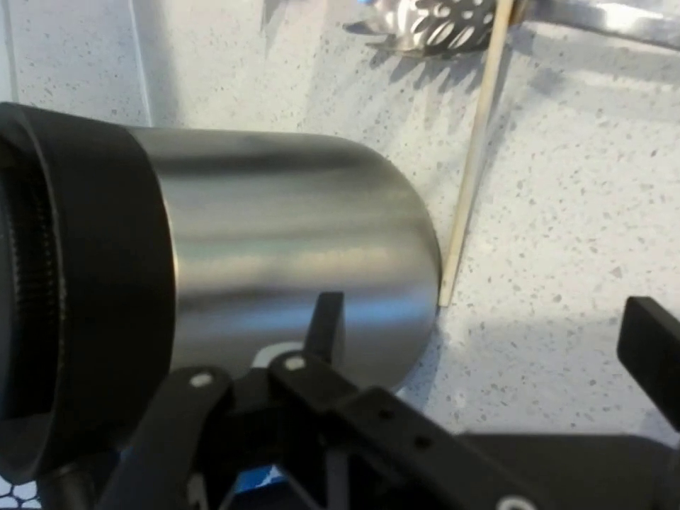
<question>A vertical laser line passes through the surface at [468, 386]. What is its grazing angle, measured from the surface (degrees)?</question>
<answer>90°</answer>
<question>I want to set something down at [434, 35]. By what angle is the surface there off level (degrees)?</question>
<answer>15°</answer>
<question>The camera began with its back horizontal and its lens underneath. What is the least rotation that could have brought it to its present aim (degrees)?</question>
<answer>47°</answer>
